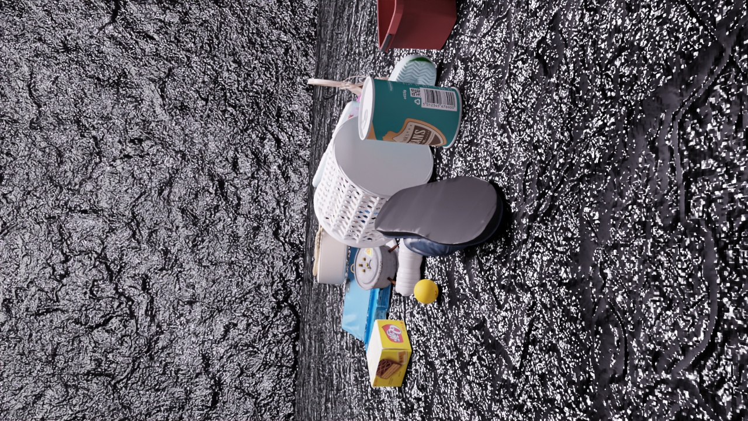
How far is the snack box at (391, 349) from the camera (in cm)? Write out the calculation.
Edges: (388, 319), (388, 386)
Real size ~ 13.1 cm
Size in pixels = 386 - 319 = 67 px
Focal length ~ 540 px
Depth = focal length * real size / size in pixels = 540 * 13.1 / 67 = 105.6 cm
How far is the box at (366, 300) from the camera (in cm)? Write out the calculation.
Edges: (358, 248), (348, 332)
Real size ~ 19.6 cm
Size in pixels = sqrt((358 - 348)**2 + (332 - 248)**2) = 85 px
Depth = focal length * real size / size in pixels = 540 * 19.6 / 85 = 124.5 cm
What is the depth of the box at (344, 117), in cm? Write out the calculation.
Edges: (358, 101), (312, 184)
Real size ~ 20.0 cm
Size in pixels = sqrt((358 - 312)**2 + (184 - 101)**2) = 95 px
Depth = focal length * real size / size in pixels = 540 * 20.0 / 95 = 113.7 cm
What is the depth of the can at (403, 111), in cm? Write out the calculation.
Edges: (359, 107), (461, 117)
Real size ~ 16.6 cm
Size in pixels = sqrt((461 - 359)**2 + (117 - 107)**2) = 102 px
Depth = focal length * real size / size in pixels = 540 * 16.6 / 102 = 87.9 cm
